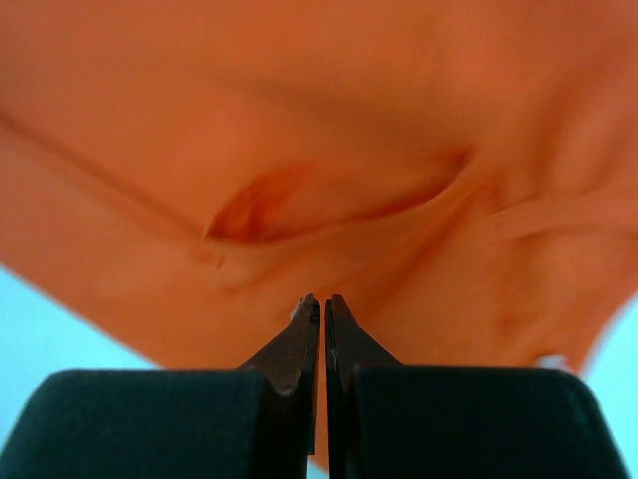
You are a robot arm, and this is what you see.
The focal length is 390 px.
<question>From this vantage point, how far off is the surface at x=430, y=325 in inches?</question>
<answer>Close to 8.4 inches.</answer>
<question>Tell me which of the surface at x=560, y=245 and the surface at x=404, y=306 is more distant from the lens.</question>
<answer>Probably the surface at x=404, y=306.</answer>
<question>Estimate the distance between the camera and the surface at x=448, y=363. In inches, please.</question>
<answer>Somewhere near 8.4 inches.</answer>
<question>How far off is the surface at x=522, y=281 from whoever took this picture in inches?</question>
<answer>Looks like 7.6 inches.</answer>
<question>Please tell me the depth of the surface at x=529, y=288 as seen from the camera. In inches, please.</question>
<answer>7.5 inches.</answer>
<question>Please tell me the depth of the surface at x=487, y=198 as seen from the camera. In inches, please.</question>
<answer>7.6 inches from the camera.</answer>
